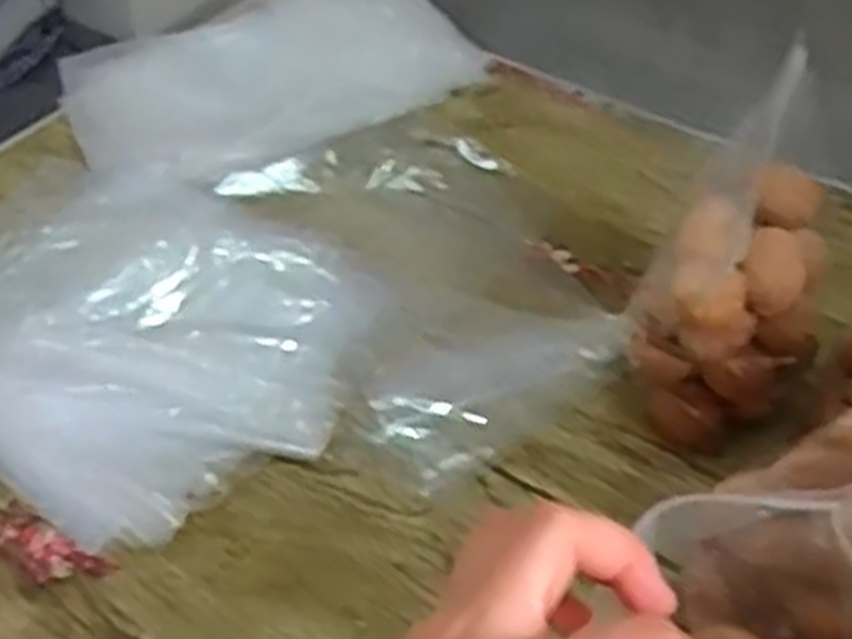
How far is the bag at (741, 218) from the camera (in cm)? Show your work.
Opposite edges: (801, 37), (675, 446)
True size ≈ 20.7 cm
Size in the image = √((801 − 675)² + (446 − 37)²) = 428 px
Focal length ≈ 1170 px
Distance from the camera = focal length × true size / size in the image = 1170 × 20.7 / 428 = 56.6 cm
